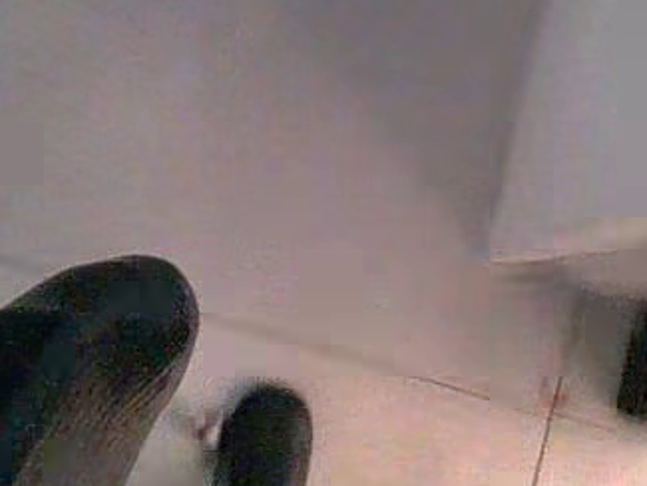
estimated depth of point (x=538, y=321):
0.649 metres
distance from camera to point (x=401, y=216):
0.655 metres
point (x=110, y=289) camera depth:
0.087 metres
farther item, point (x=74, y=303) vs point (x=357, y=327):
point (x=357, y=327)
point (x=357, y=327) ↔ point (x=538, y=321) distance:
0.148 metres
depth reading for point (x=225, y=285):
0.654 metres
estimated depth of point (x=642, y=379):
0.599 metres
